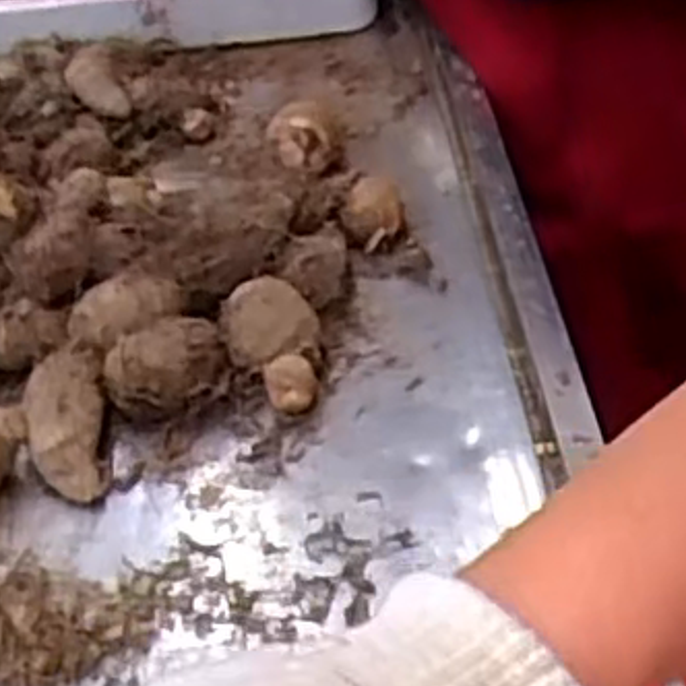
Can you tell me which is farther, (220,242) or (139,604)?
(220,242)

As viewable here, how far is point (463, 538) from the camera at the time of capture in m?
0.55

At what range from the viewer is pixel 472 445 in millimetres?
587

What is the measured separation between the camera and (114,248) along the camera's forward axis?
640mm

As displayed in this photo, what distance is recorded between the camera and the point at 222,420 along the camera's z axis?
60.1cm

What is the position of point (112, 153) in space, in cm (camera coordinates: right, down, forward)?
(-13.1, -10.7, 70.8)

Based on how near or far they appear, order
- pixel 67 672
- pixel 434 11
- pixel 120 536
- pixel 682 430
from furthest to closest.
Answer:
pixel 434 11
pixel 120 536
pixel 67 672
pixel 682 430

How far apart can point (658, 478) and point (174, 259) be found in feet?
1.15

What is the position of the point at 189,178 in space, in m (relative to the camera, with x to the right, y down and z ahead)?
(-0.090, -0.096, 0.728)

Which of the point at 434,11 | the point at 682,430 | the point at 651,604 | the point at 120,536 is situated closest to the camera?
the point at 651,604

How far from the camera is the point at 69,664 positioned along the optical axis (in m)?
0.51

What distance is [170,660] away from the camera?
0.52 meters

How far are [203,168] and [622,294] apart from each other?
28.1 centimetres

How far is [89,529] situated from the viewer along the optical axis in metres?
0.57

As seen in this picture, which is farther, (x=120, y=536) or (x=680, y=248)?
(x=680, y=248)

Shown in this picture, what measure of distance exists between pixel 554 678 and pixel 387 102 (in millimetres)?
537

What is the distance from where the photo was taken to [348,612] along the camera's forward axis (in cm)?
53.1

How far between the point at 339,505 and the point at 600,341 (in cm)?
33.4

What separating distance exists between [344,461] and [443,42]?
11.65 inches

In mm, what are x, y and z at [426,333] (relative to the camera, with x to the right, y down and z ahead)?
(42, -5, 636)

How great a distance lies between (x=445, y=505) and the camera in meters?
0.57

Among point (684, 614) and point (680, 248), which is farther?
point (680, 248)

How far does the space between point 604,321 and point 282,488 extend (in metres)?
0.33
